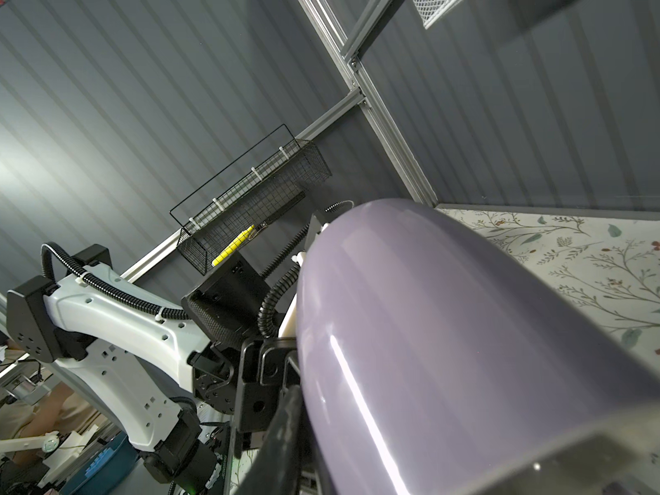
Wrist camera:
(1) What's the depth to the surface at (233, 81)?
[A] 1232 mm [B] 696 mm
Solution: [B]
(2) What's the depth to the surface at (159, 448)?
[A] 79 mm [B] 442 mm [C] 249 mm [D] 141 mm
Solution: [B]
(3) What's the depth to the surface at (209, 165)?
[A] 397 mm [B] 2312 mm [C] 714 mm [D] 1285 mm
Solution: [C]
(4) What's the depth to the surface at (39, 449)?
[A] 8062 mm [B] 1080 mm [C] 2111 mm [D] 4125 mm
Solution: [B]
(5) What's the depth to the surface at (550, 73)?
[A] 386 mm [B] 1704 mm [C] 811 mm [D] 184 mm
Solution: [A]
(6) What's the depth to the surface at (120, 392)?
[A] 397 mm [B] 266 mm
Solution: [A]
